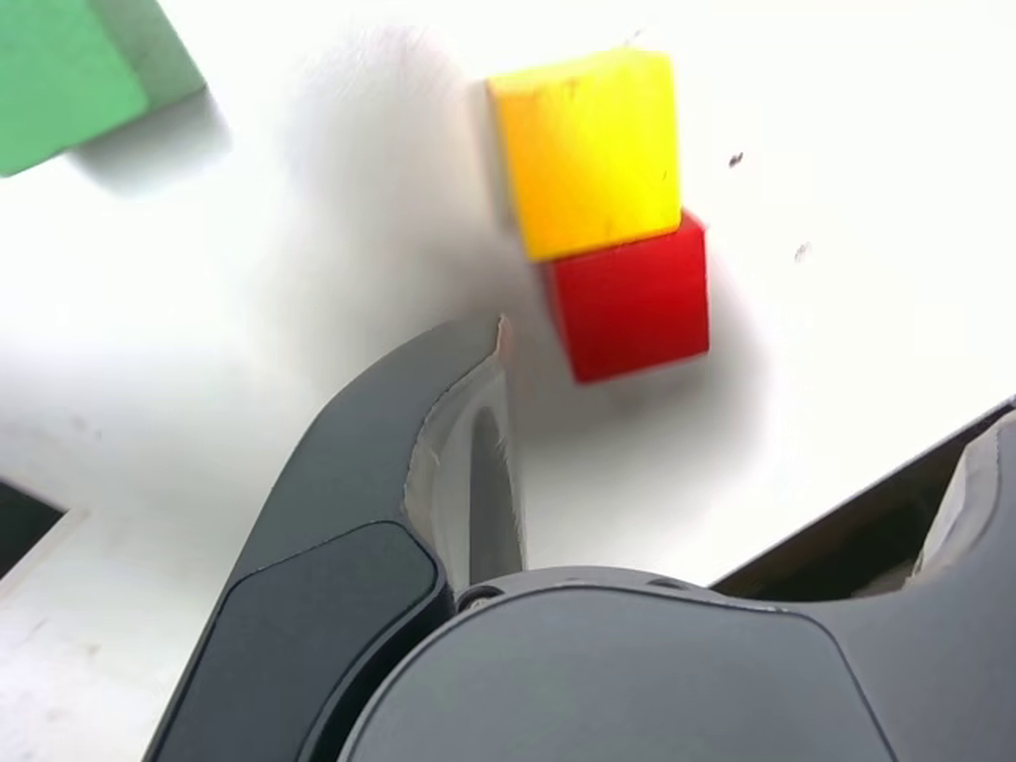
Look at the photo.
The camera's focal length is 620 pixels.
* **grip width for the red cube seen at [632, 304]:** 0.040 m
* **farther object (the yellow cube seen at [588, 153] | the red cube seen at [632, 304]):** The red cube
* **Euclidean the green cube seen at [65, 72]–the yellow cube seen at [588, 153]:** 0.109 m
